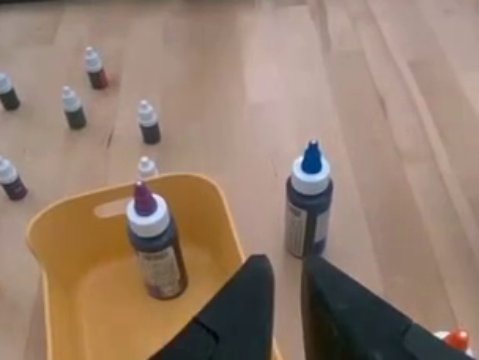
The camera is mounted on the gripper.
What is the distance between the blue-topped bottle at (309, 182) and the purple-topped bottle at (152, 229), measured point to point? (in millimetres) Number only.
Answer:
114
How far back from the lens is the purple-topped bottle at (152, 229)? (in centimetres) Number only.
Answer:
34.3
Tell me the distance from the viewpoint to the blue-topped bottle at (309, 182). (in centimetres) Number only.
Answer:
36.2
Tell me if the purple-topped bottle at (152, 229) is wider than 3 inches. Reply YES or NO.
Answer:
NO
